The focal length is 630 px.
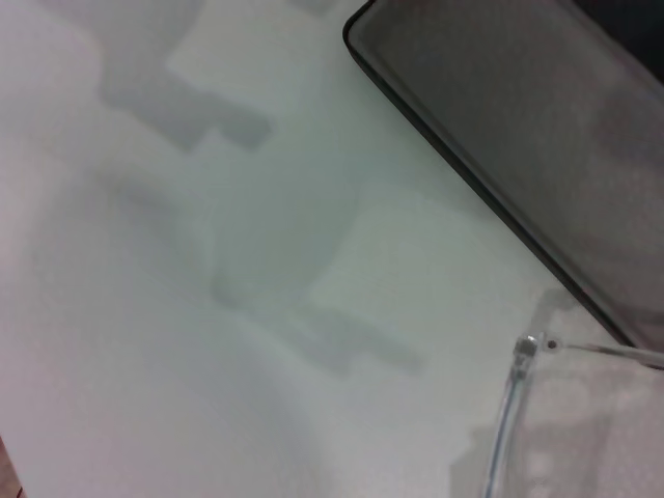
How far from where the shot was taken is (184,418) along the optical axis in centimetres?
24.4

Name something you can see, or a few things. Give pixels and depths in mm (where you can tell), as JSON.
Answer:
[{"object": "clear glasses", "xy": [529, 348]}, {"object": "case", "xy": [519, 145], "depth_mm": 218}]

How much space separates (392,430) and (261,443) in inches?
1.96

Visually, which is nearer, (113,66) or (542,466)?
(542,466)

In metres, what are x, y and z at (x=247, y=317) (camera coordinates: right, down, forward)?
(-0.035, 0.026, 0.242)

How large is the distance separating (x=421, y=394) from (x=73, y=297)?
0.488 feet

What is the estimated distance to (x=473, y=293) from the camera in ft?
0.73

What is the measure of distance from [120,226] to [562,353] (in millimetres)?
178

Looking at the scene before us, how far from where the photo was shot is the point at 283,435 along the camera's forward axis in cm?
23.4

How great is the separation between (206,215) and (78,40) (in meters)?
0.10

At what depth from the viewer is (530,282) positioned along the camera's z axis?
0.22 m

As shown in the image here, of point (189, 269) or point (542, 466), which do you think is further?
point (189, 269)

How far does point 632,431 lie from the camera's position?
206 millimetres

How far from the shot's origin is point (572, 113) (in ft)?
0.71

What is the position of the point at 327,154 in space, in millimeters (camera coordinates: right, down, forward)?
(-4, -37, 241)

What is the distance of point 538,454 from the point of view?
0.21m

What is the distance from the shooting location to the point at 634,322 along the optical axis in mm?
204
